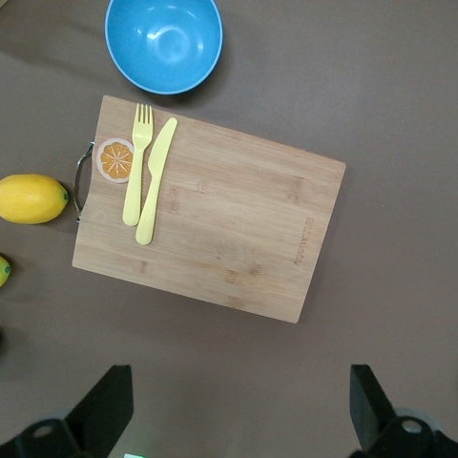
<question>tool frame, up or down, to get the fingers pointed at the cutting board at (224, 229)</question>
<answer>Up.</answer>
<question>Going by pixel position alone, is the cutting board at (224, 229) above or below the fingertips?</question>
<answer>Above.</answer>
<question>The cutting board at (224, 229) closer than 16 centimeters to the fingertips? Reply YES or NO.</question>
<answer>NO.</answer>
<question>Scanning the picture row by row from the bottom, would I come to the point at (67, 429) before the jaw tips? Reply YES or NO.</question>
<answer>YES.</answer>
